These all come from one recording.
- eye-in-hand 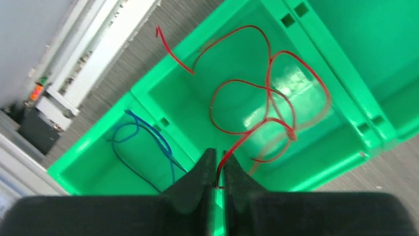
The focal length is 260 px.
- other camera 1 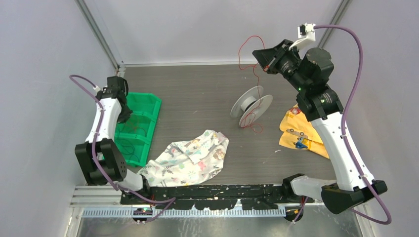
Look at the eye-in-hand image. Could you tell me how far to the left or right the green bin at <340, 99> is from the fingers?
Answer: right by 8.1 cm
